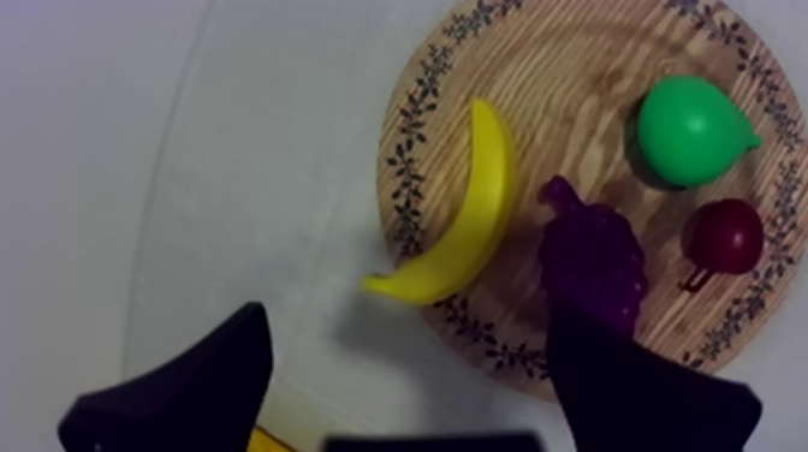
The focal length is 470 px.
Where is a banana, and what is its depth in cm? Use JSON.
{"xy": [463, 222], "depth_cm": 29.6}
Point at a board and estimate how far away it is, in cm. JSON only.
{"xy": [565, 72], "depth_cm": 30.0}
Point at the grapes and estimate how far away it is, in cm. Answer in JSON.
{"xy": [589, 253], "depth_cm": 26.2}
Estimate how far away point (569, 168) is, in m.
0.31
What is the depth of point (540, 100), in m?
0.31
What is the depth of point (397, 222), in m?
0.34
